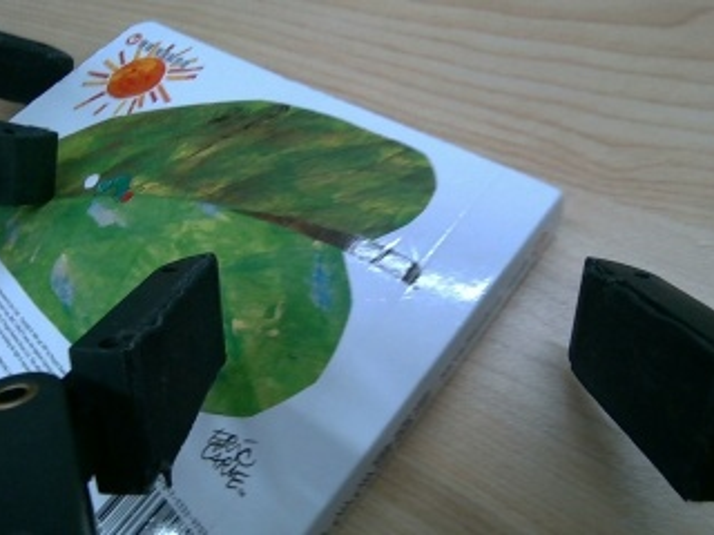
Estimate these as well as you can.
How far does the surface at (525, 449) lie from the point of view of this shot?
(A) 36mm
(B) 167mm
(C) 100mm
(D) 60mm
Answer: C
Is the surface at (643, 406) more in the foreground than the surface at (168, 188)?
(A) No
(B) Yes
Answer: B
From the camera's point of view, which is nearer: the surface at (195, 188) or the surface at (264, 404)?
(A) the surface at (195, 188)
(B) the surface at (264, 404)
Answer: B
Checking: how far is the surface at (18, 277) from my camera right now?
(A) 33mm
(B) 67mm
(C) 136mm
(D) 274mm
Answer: C
